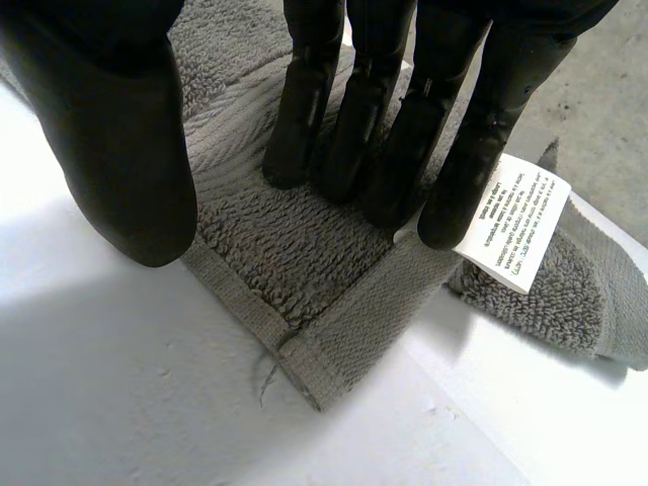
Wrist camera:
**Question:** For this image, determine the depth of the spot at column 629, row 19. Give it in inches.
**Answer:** 18.9 in

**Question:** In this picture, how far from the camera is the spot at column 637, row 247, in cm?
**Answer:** 51.2 cm

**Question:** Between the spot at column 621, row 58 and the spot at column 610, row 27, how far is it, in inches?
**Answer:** 1.6 in

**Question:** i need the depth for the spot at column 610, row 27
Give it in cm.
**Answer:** 49.1 cm

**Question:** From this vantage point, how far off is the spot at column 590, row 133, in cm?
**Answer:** 52.6 cm

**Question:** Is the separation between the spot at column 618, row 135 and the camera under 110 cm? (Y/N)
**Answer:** Y

